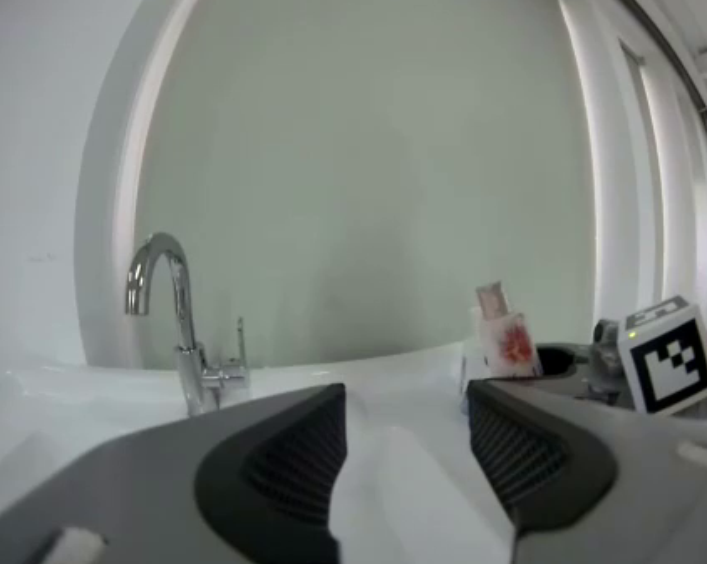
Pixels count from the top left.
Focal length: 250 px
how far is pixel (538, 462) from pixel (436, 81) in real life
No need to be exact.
About 81 centimetres
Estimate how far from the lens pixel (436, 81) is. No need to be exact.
About 55 centimetres
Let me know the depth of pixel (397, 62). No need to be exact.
About 53 centimetres
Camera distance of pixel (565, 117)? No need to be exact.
About 64 centimetres
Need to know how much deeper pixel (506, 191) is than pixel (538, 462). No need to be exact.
About 57 centimetres
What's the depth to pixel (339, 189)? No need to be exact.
About 55 centimetres
